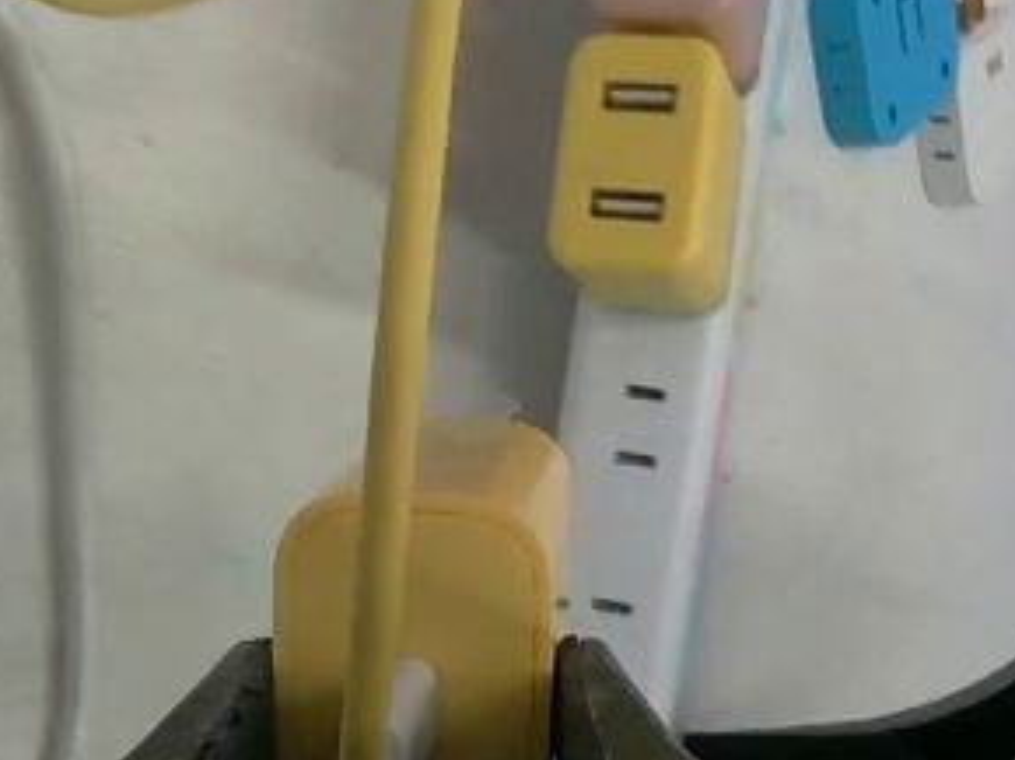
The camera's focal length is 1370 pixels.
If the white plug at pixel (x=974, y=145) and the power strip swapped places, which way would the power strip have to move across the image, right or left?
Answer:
right
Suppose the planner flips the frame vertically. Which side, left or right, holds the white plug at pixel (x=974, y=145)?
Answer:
right
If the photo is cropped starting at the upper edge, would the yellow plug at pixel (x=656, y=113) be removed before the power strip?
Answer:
yes
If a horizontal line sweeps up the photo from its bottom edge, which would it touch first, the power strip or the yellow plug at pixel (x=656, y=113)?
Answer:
the power strip
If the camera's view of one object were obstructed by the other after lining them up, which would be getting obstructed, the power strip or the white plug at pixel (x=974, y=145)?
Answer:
the white plug
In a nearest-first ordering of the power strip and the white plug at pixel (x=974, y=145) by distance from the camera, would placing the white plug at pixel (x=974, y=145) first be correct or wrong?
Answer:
wrong
